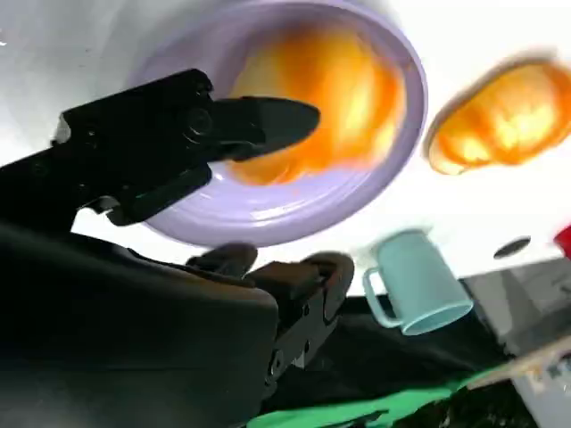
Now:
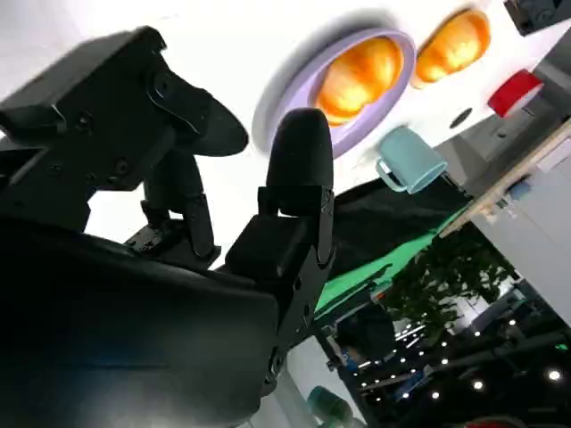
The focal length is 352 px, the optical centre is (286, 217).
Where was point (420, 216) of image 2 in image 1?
[438, 360]
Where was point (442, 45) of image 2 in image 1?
[487, 105]
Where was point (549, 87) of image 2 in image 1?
out of view
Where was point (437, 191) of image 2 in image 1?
[470, 333]
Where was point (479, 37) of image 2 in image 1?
[559, 103]
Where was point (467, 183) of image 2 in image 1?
[512, 334]
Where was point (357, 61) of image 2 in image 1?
[297, 57]
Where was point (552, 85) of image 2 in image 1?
out of view
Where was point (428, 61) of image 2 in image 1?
[460, 125]
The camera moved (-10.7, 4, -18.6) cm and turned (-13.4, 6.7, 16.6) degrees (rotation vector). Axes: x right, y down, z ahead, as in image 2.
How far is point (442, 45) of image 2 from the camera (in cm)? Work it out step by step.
Match in image 1: (487, 105)
Lens distortion: small
Corrected for the turn = (487, 105) rotated by (13.4, -6.7, -16.6) degrees = (403, -38)
Parallax in y = -38 - 45 = -83 px
Pixels from centre = -38 - 217 = -255 px
Depth = (focal length × move down - pixels from centre × move ahead) / parallax = (352 × 4 - (-255) × (-18.6)) / (-83) = (1408 - 4743) / (-83) = -3335 / (-83) = 40.2 cm
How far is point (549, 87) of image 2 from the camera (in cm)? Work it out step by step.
Match in image 1: out of view, so can't triangulate
Estimated depth ≈ 157.8 cm
